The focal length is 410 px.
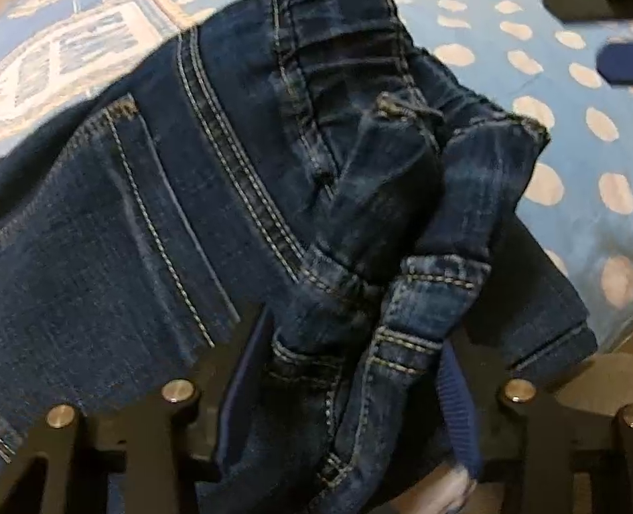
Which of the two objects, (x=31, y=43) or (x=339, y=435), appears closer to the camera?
(x=339, y=435)

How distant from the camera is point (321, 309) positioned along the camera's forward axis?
0.381 ft

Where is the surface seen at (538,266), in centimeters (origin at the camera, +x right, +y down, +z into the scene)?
(8.3, 0.5, 13.8)

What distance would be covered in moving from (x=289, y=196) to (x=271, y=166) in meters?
0.014

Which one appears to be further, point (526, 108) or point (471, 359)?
point (526, 108)

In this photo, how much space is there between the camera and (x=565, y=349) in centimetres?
12.7

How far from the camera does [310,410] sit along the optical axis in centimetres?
11.9

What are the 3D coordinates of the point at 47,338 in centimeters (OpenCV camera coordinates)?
(-10.6, 3.5, 13.3)

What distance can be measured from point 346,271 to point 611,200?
0.186 metres

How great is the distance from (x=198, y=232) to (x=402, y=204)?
7.7 centimetres

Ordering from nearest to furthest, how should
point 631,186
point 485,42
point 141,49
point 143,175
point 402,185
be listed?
point 402,185
point 143,175
point 631,186
point 485,42
point 141,49

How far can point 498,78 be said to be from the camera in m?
0.252

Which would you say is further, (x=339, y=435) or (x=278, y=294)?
(x=278, y=294)

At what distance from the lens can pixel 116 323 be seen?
0.449 feet

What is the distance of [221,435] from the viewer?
0.237ft

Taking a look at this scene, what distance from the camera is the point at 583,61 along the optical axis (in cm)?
25.6

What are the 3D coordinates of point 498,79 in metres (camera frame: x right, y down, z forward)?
(0.130, -0.125, 0.251)

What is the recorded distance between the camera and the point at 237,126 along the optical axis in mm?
152

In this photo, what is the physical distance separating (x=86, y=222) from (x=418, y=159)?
130mm

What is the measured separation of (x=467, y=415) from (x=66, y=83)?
467 millimetres

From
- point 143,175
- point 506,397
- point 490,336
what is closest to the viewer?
point 506,397

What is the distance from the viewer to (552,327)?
0.130m

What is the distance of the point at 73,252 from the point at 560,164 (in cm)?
25.8
